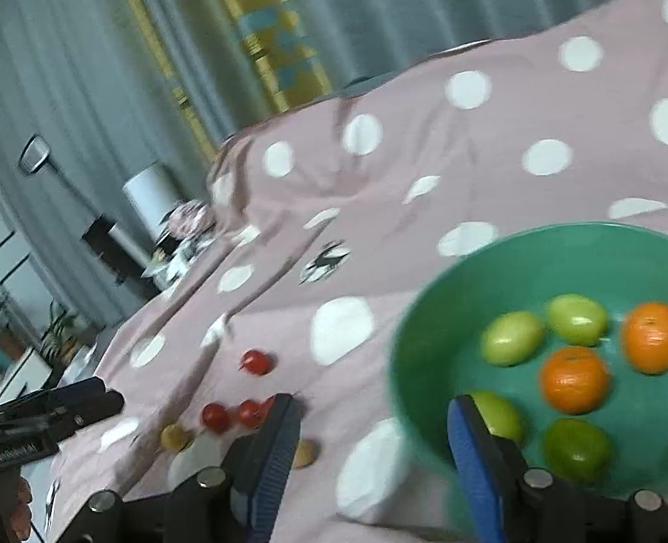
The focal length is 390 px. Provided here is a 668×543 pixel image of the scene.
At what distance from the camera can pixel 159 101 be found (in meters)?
1.246

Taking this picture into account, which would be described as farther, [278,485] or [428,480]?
[428,480]

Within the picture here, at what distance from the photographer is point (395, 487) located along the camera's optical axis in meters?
0.184

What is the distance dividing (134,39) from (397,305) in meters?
1.451

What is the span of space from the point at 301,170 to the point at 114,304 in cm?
188.6

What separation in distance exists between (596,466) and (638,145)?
1.472ft

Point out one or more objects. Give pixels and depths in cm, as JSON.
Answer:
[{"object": "green bowl", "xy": [561, 274], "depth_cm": 24.5}]

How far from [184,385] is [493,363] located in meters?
0.320

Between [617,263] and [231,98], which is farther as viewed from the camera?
[231,98]

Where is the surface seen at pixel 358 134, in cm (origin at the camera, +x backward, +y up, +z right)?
(-65.3, 24.4, 3.9)

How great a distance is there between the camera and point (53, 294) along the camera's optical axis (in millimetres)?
2097

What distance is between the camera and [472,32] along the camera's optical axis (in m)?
0.830

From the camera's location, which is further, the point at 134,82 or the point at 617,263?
the point at 134,82

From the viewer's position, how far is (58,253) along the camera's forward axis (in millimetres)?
1960

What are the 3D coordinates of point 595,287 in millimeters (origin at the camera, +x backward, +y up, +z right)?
(-230, -7, 187)

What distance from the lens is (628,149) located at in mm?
383

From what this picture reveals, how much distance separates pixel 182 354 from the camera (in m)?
0.510

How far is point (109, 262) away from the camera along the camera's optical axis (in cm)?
140.3
